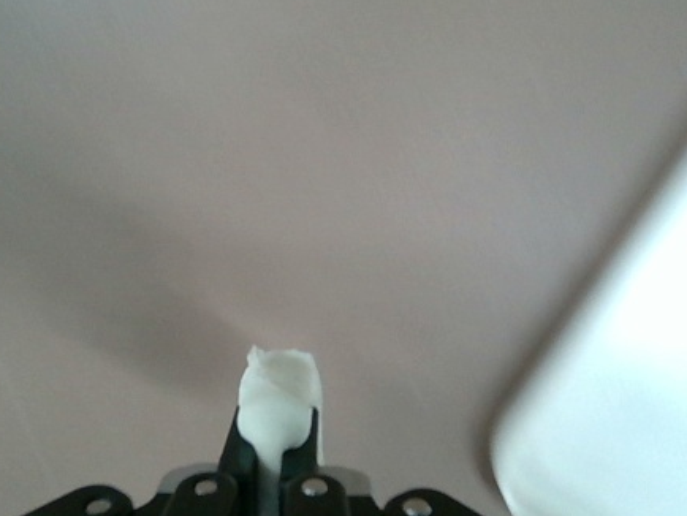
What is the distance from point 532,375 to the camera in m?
0.25

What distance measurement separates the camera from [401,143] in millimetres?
227

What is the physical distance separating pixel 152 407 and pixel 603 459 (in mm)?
183

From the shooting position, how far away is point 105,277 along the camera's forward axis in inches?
9.02

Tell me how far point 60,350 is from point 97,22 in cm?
12.4

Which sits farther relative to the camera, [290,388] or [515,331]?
[515,331]

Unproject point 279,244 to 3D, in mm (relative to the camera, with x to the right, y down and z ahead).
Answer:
(-24, -5, 231)

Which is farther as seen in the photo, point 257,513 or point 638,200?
point 638,200

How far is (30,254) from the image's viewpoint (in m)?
0.23

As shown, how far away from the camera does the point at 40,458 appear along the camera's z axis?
24.2 cm

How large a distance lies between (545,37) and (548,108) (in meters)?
0.03

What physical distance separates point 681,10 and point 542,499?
196 mm

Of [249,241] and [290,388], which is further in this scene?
[249,241]

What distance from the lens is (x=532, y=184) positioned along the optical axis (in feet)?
0.77

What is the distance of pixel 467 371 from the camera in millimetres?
247

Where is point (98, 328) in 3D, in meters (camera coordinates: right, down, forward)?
(-0.094, 0.027, 0.233)

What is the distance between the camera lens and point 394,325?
0.791 ft

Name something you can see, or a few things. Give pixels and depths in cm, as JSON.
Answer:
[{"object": "small pale bun", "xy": [282, 380], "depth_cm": 14.2}]
